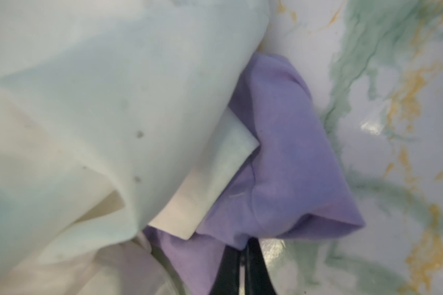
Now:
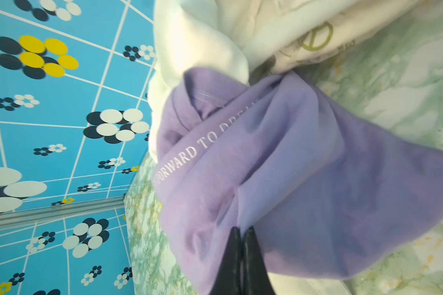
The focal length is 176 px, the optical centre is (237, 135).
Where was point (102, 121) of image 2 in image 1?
out of view
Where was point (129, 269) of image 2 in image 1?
out of view
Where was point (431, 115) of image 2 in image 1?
[295, 266]
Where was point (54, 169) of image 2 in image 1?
out of view
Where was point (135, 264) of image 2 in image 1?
out of view
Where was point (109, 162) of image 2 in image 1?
out of view
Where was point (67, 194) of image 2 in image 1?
out of view
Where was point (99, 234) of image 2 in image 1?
out of view
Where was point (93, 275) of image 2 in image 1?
out of view
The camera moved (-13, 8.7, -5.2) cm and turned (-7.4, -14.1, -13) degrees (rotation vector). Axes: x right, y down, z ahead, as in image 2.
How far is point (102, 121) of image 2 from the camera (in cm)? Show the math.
Match in image 1: out of view, so can't triangulate
Depth by eye ~ 53.6 cm
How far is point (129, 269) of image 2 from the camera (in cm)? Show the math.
Match in image 1: out of view, so can't triangulate
Depth by eye ~ 74.3 cm
